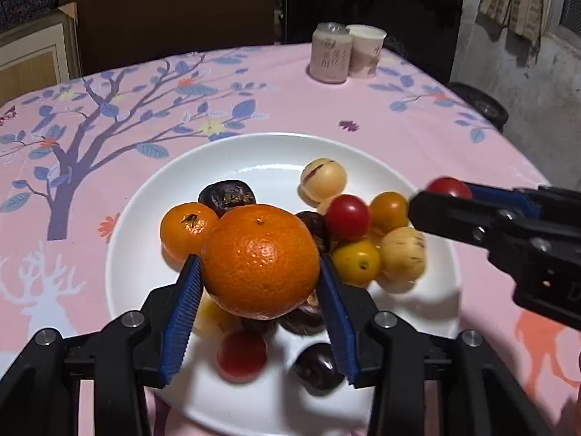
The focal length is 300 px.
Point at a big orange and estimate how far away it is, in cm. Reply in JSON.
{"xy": [260, 261], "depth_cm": 9.8}
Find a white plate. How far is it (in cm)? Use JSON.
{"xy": [145, 228], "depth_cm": 22.2}
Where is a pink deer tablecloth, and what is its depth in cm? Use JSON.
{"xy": [31, 168], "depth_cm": 30.1}
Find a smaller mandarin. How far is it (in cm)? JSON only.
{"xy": [186, 231], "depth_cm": 19.7}
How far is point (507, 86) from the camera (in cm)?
108.3
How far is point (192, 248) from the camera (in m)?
0.20
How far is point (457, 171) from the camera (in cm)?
31.3
